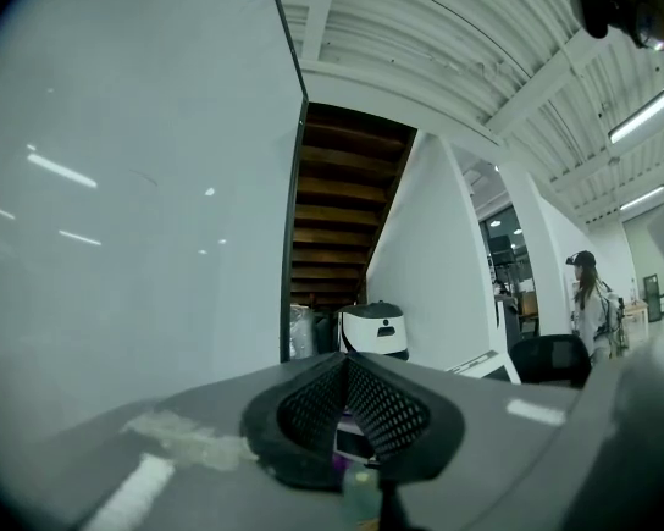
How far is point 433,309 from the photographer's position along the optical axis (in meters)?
1.283

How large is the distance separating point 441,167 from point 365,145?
25.47 inches

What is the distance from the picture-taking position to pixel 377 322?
1407 mm

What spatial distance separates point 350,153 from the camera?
1.460 metres

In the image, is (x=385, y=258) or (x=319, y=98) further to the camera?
(x=385, y=258)

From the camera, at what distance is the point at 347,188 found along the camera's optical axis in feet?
5.344

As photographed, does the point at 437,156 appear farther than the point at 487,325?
Yes

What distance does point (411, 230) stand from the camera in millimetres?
1598

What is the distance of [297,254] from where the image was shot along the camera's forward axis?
6.826 feet

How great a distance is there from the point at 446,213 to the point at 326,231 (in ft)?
3.887

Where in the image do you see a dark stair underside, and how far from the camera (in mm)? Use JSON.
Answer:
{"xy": [342, 223], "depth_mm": 1912}

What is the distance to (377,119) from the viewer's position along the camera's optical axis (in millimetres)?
1256

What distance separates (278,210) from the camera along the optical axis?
200 millimetres

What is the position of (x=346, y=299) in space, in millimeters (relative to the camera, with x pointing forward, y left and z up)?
(2625, -200, -493)

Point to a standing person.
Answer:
(588, 303)

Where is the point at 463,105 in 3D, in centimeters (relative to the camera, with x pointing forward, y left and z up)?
(103.2, -108.9, 134.4)

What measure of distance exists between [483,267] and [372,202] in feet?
3.759

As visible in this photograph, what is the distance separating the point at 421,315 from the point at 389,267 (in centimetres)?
67.6

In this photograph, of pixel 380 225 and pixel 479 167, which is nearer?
pixel 380 225
